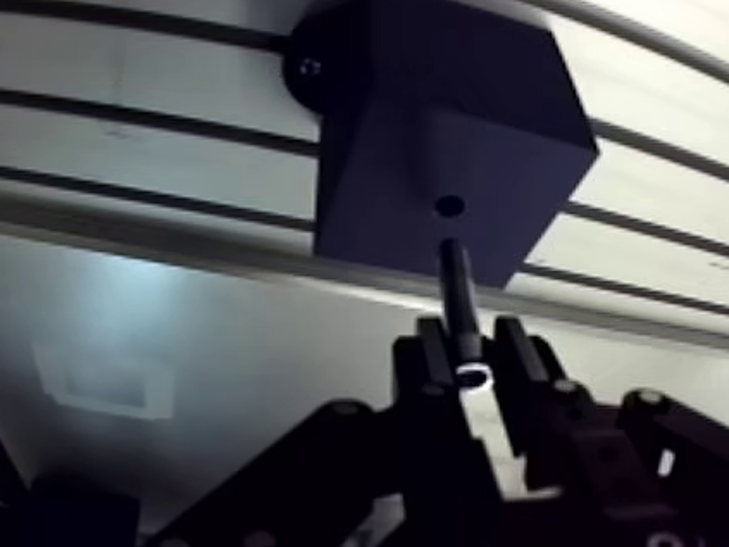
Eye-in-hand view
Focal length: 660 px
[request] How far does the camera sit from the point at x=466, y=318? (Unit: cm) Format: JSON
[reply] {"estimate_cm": 18}
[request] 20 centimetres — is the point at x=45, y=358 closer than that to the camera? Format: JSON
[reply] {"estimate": false}
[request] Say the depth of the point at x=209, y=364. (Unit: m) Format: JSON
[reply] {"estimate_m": 0.41}
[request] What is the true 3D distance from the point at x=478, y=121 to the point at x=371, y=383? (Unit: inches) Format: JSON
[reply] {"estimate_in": 11}
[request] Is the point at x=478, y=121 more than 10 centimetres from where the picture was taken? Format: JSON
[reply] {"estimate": true}
